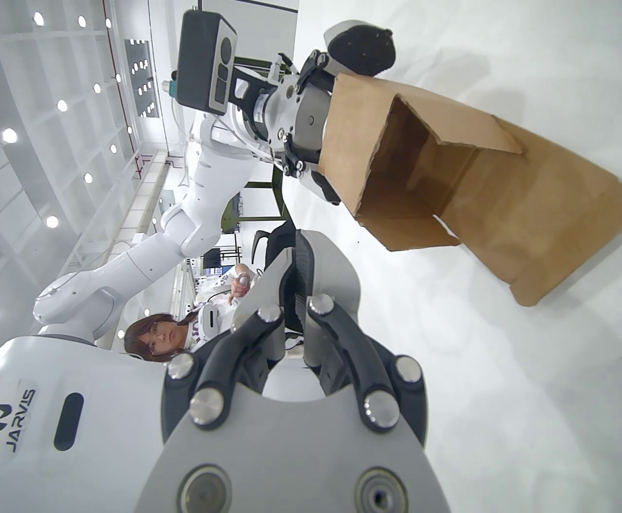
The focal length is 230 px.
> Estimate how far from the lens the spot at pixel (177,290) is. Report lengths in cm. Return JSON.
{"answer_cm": 545.0}
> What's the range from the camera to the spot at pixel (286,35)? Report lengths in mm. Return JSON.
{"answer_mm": 1358}
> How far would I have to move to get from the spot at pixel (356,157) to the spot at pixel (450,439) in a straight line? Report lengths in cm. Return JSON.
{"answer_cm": 26.0}
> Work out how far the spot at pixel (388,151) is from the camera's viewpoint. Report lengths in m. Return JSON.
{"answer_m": 0.211}
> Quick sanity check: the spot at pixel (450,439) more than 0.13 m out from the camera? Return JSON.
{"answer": true}
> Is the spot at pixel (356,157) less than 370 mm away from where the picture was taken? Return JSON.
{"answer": true}
